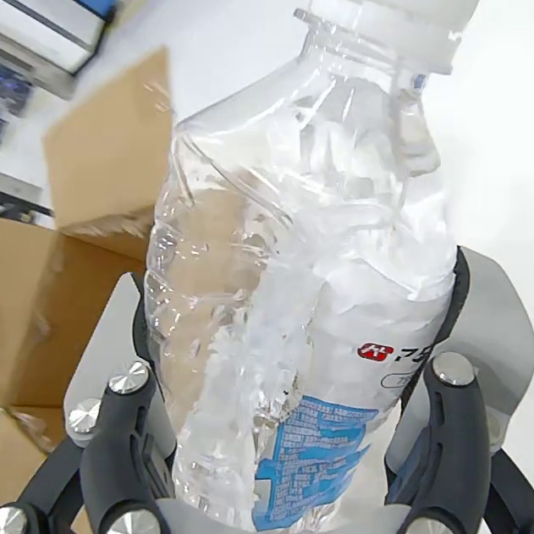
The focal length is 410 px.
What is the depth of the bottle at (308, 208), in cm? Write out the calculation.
Physical size ≈ 6.5 cm
Edge pixels: (162, 192), (448, 224)
Apparent size = √((448 - 162)² + (224 - 192)²) = 288 px
Distance from the camera = focal length · physical size / apparent size = 410 · 6.5 / 288 = 9.3 cm
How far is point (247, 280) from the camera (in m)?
0.090
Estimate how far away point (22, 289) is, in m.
0.515
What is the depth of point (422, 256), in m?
0.086
